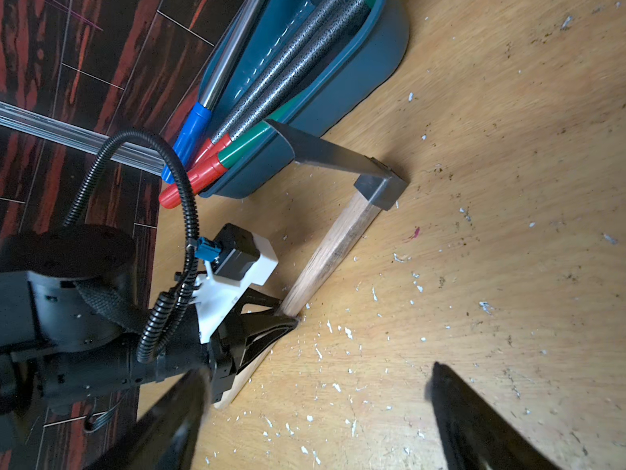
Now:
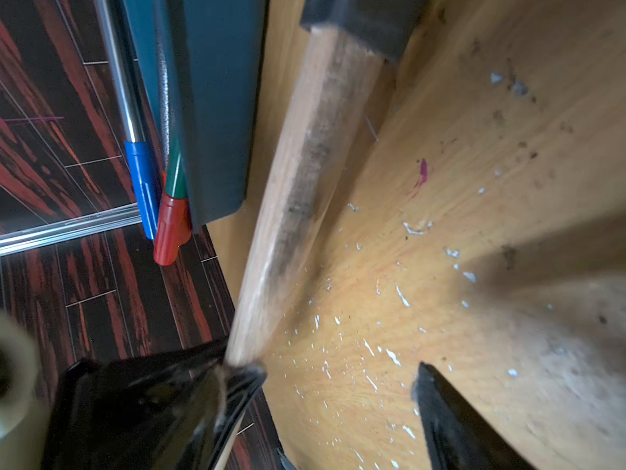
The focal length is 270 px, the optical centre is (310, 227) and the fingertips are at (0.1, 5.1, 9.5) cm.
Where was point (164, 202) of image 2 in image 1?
[208, 161]
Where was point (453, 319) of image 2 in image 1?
[402, 310]
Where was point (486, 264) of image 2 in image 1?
[430, 283]
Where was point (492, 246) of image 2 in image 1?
[435, 276]
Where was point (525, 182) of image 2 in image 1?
[458, 253]
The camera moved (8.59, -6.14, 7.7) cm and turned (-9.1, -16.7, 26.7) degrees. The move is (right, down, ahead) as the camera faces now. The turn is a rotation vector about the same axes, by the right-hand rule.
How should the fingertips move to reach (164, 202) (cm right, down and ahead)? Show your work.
Match in image 1: (208, 161)
Lens distortion: small
Corrected for the turn = (208, 161) rotated by (9.1, 16.7, -26.7) degrees = (259, 156)
Shift in x = 259 - 164 = 95 px
Pixels from centre = 259 - 310 = -51 px
Depth = (focal length * move right - pixels from centre * move ahead) / shift = (270 * 8.59 - (-51) * 7.7) / 95 = (2319.3 - (-392.7)) / 95 = 2712 / 95 = 28.5 cm
Right of the camera ~ -15.5 cm
Down from the camera ~ -2.5 cm
Offset = (right, down, depth) - fingertips = (-15.5, -2.5, 28.5) - (0.1, 5.1, 9.5) = (-15.6, -7.6, 19.0) cm
If I closed now, would that point be between the fingertips? no
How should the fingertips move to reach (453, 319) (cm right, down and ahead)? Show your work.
Match in image 1: (402, 310)
Lens distortion: small
Corrected for the turn = (402, 310) rotated by (9.1, 16.7, -26.7) degrees = (520, 200)
Shift in y = 200 - 319 = -119 px
Pixels from centre = 200 - 227 = -27 px
Depth = (focal length * move down - pixels from centre * move ahead) / shift = (270 * (-6.14) - (-27) * 7.7) / (-119) = (-1657.8 - (-207.9)) / (-119) = -1449.9 / (-119) = 12.2 cm
Right of the camera ~ 6.4 cm
Down from the camera ~ 3.9 cm
Offset = (right, down, depth) - fingertips = (6.4, 3.9, 12.2) - (0.1, 5.1, 9.5) = (6.3, -1.2, 2.7) cm
If I closed now, would that point be between the fingertips? no
